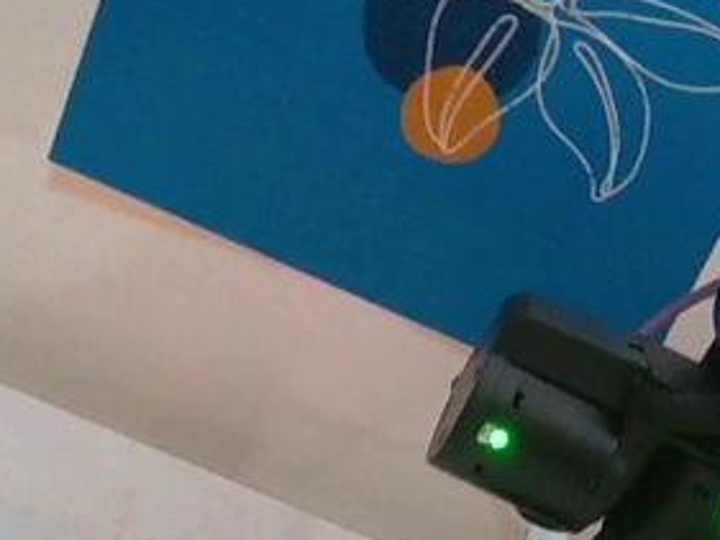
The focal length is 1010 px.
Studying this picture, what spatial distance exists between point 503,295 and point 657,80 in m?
0.165

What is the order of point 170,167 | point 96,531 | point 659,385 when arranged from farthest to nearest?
point 170,167, point 96,531, point 659,385

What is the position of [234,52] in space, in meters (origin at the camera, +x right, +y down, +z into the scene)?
(-0.077, -0.135, 0.642)

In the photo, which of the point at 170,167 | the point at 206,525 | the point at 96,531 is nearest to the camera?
the point at 96,531

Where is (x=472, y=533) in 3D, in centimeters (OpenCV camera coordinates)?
(8.0, 18.7, 70.0)

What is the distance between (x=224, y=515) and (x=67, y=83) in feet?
0.952

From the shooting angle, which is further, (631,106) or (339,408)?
(339,408)

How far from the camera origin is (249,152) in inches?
25.80

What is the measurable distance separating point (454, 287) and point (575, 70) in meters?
0.157

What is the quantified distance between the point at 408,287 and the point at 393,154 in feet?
0.287

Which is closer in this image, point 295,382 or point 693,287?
point 693,287

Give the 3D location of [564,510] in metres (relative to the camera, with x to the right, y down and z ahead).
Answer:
(0.069, 0.081, 0.330)

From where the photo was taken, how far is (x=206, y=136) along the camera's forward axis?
656 millimetres

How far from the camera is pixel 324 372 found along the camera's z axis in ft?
2.244

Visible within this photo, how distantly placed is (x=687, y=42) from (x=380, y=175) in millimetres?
206

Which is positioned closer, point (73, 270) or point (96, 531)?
point (96, 531)

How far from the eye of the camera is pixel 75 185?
674 millimetres

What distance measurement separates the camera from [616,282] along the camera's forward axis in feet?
2.124

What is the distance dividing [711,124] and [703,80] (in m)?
0.027

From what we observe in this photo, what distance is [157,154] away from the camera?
663 mm

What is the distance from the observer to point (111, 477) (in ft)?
1.940

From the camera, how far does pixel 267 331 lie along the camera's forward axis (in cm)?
68.2

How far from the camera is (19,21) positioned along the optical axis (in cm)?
65.3
